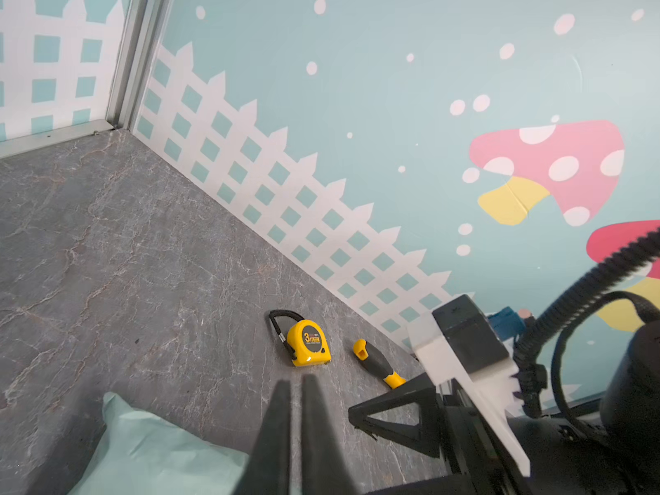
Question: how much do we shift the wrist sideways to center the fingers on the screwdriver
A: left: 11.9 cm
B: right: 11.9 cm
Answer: B

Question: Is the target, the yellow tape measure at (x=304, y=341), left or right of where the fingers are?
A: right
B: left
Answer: A

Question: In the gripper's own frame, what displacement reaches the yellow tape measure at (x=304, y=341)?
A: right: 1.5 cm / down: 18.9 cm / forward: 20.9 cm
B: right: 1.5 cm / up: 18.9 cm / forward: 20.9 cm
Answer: A

